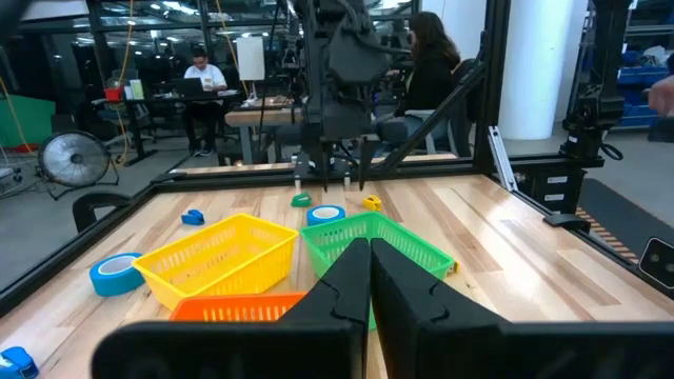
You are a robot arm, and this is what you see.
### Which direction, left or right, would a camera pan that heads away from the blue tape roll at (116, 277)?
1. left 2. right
2.

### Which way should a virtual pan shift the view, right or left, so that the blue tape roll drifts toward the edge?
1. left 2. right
2.

